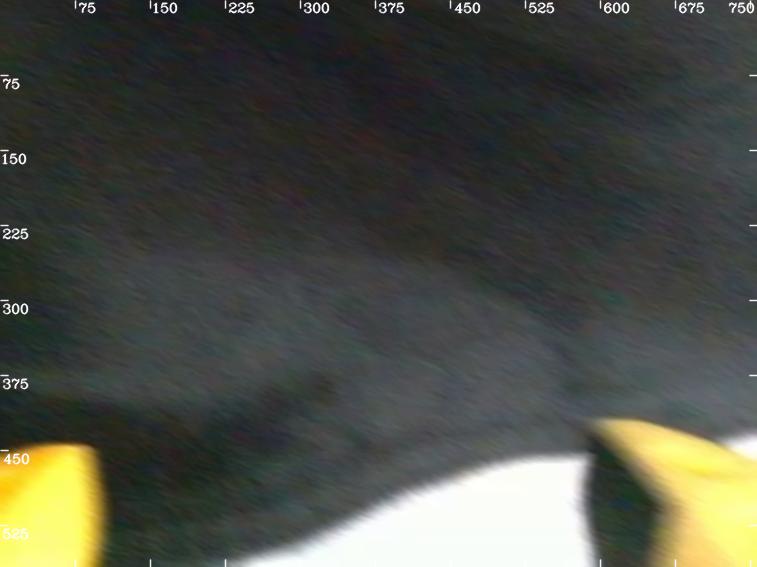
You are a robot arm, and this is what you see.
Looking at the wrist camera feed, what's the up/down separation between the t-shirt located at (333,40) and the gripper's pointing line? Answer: Up by 4.0 cm
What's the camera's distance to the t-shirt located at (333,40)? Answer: 10.8 cm
